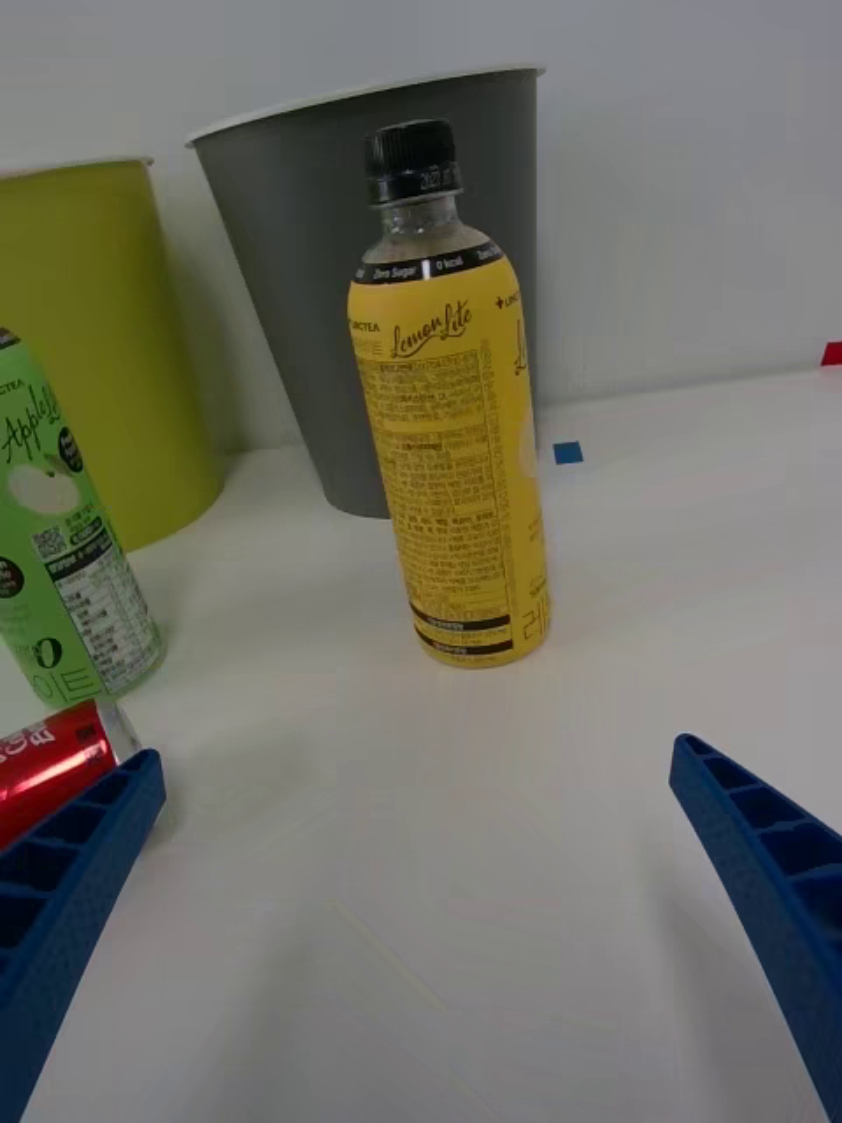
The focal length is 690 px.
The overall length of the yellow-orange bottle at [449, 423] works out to 20.5 centimetres.
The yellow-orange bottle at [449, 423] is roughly 6.1 centimetres across.
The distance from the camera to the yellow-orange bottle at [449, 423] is 24.2 centimetres.
